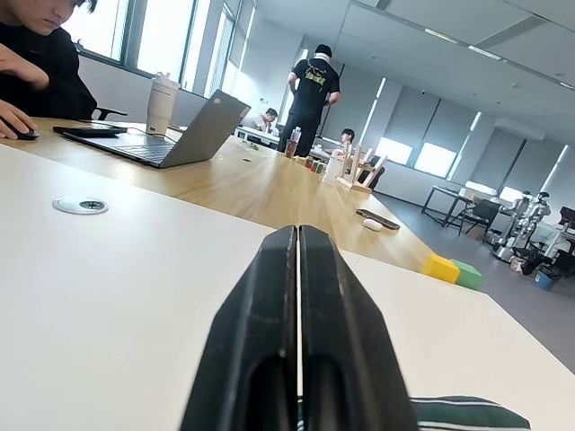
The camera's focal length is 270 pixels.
the spot at column 19, row 31 vs the spot at column 103, row 201, which is further away -> The spot at column 19, row 31.
Check the photo: how much farther is the spot at column 322, row 224 than the spot at column 74, row 221? Answer in centimetres. A rough figure will do. Write numbers in words. -> Thirty-eight centimetres.
Would you say the spot at column 155, row 121 lies more than 50 centimetres from where the camera is? -> Yes.
How far off is the spot at column 322, row 224 from the spot at column 561, row 372? Answer in centimetres. A rough figure will do. Write numbers in words. -> Fifty centimetres.
depth from camera for the spot at column 66, row 139
Answer in centimetres. A rough figure will do. Write numbers in words. -> Sixty-five centimetres.
How far from the camera would you say the spot at column 561, row 372 is? Answer in centimetres. A rough figure will do. Write numbers in words. -> Thirty-six centimetres.
How distant is the spot at column 19, row 31 from the spot at column 103, row 201? Answer in centimetres. A rough figure will do. Write numbers in words. -> Eighty-two centimetres.
